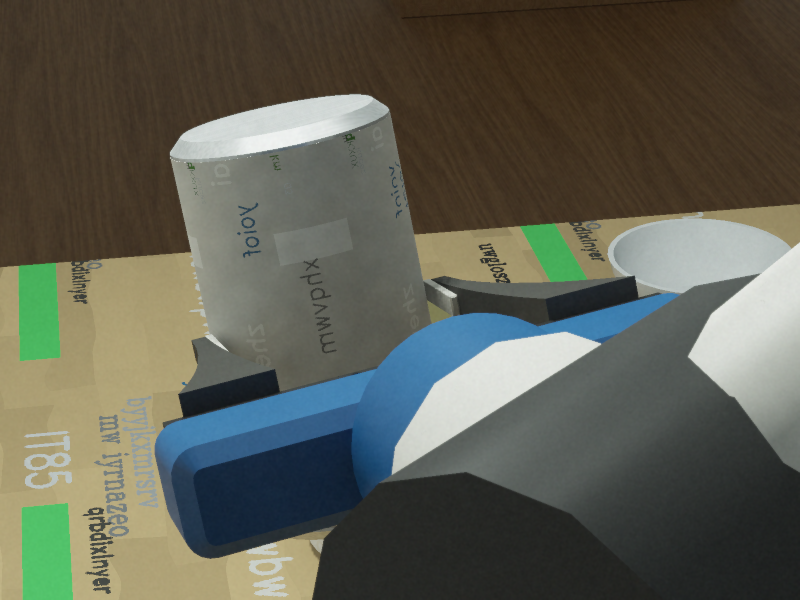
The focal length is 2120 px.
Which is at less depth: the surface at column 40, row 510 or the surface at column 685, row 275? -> the surface at column 40, row 510
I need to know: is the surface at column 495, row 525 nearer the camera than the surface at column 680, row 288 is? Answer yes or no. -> yes
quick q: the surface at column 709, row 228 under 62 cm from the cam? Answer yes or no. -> no
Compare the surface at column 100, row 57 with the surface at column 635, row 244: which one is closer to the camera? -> the surface at column 635, row 244
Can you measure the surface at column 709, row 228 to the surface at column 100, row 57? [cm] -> approximately 238.5 cm
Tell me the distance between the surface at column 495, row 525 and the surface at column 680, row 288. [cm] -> approximately 84.0 cm
